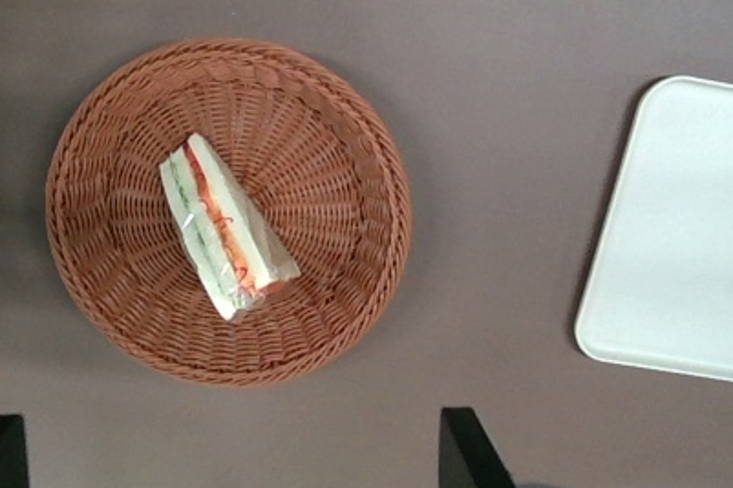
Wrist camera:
is the sandwich on the right or left of the robot hand in this shot? Answer: Left
How do I get the sandwich at (242, 262) to the location of the basket at (311, 152)? Answer in camera directions: left/right, up/down, forward/back. Answer: Right by 4.9 cm, up by 8.3 cm and forward by 8.2 cm
